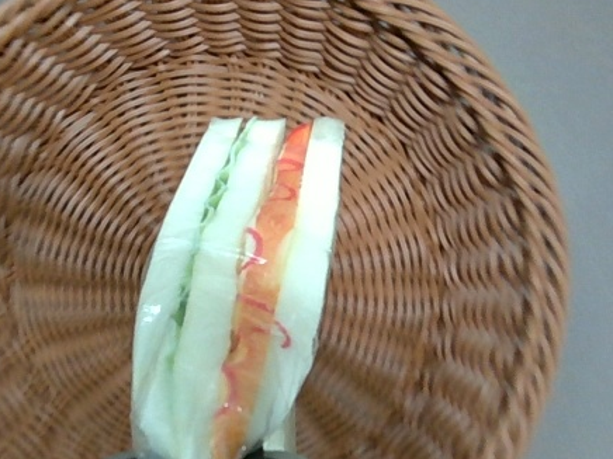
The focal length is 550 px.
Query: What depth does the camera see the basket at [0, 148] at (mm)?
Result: 245 millimetres
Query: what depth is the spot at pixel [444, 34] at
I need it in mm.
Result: 219 millimetres
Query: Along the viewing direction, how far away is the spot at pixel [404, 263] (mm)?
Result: 263 millimetres
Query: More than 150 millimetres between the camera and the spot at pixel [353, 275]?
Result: yes
